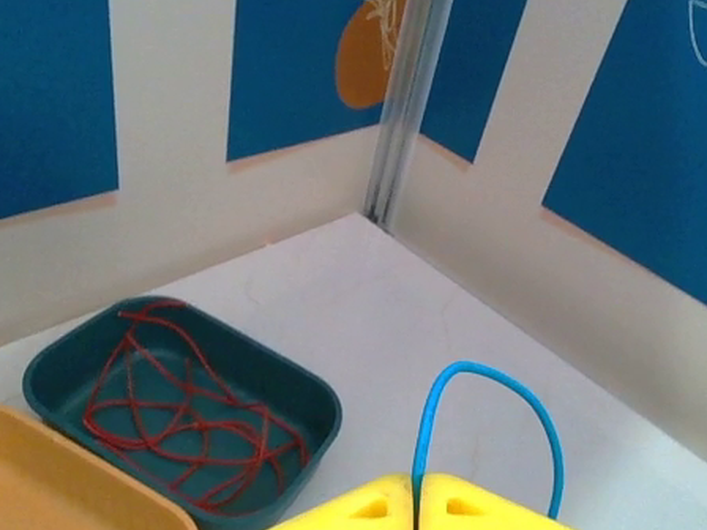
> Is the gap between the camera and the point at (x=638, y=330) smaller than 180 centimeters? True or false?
true
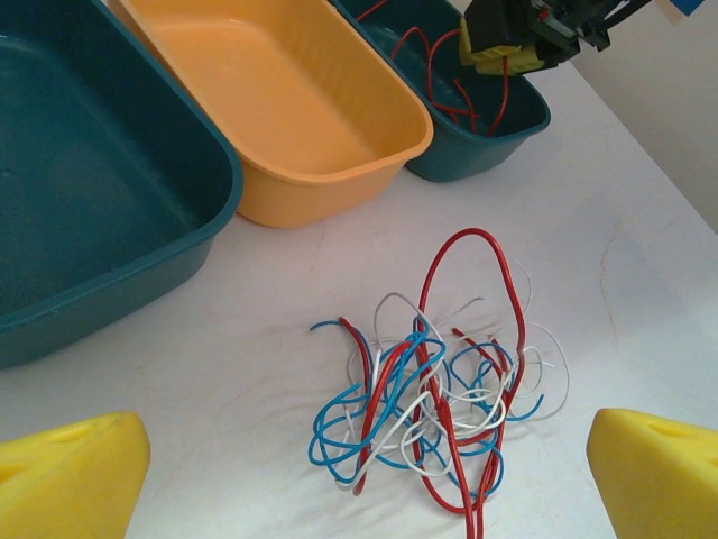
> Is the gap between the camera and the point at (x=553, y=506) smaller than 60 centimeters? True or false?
true
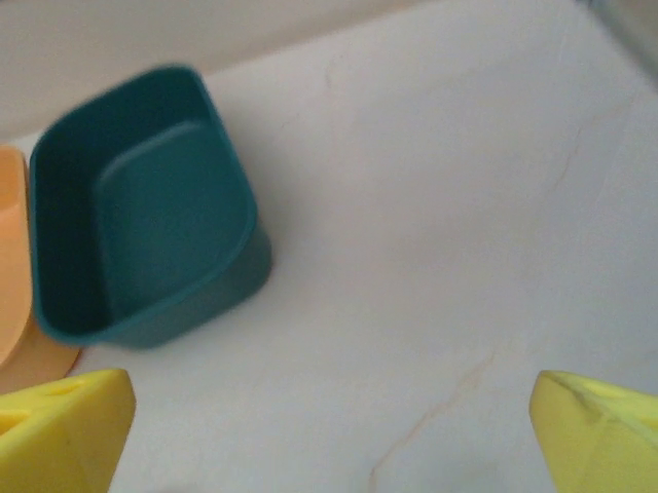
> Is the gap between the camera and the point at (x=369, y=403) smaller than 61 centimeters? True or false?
true
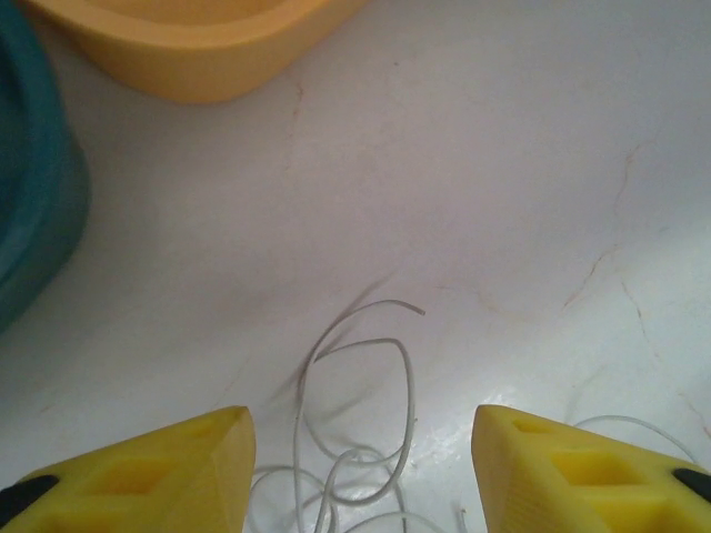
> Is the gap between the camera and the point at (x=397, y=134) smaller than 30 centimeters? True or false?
true
